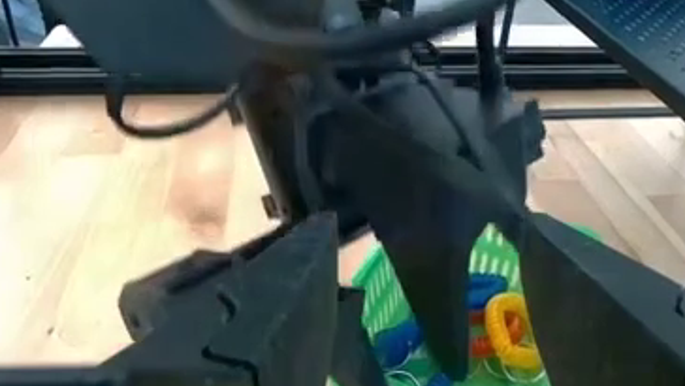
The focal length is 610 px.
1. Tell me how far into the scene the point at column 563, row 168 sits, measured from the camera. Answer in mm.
516mm
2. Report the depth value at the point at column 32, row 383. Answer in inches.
1.4in
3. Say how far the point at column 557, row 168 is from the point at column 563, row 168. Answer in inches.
0.2in
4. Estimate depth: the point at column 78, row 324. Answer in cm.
37.0cm
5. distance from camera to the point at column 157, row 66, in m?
0.147m
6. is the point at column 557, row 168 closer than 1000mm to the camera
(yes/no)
Yes
